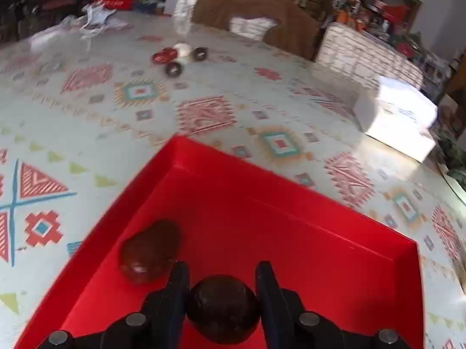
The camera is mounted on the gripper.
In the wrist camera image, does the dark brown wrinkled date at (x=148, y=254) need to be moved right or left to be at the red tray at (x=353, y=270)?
right
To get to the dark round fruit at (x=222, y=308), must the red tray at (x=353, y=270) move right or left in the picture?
left
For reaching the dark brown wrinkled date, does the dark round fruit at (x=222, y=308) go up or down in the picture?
up
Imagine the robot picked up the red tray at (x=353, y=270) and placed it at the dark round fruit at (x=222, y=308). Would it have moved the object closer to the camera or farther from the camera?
closer
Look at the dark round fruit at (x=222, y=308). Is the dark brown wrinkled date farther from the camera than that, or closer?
farther
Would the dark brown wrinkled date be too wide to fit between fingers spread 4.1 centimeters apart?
No
